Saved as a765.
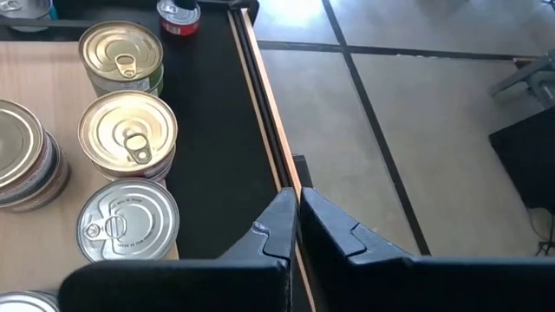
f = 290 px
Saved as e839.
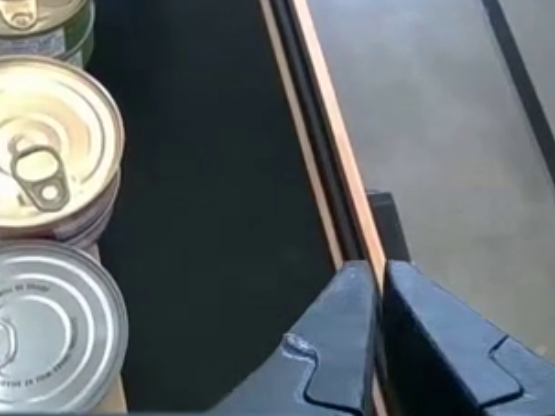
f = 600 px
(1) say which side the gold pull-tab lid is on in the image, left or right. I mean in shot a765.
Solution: Left.
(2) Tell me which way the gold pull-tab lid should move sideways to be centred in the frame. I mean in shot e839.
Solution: Right.
